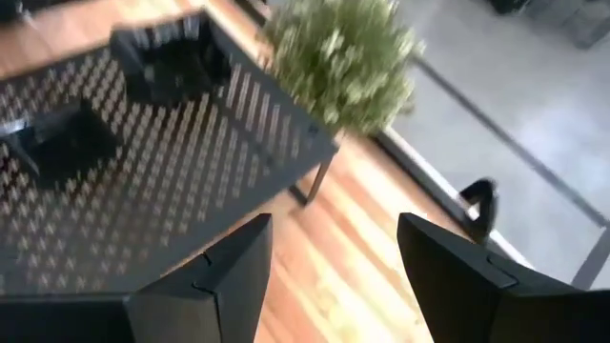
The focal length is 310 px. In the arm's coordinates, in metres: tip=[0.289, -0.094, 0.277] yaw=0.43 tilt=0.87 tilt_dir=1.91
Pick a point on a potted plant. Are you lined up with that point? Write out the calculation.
Potted plant: at (346, 51)
Spot straight below the gripper: (292, 307)
Error right in the picture: about 0.036 m
Error up in the picture: about 0.219 m
Picture right, in the arm's axes = (cos(yaw), sin(yaw)) = (cos(0.43), sin(0.43)) = (0.909, 0.417)
Picture up, in the arm's axes = (-sin(yaw), cos(yaw)) = (-0.417, 0.909)
Move = error right * picture right + error up * picture up = 0.036 * (0.909, 0.417) + 0.219 * (-0.417, 0.909) = (-0.059, 0.214) m
Goal = tip + move = (0.289, -0.094) + (-0.059, 0.214) = (0.230, 0.120) m
Length of the move = sqrt((-0.059)^2 + 0.214^2) = 0.222 m
Lined up (within 0.02 m)? 0.222 >= 0.02, so no
